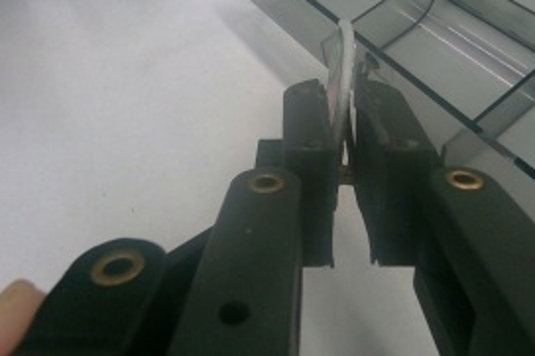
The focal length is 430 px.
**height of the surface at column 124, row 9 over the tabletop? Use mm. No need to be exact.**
0 mm

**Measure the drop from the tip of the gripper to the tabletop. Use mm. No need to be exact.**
39 mm

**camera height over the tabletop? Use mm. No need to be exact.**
137 mm

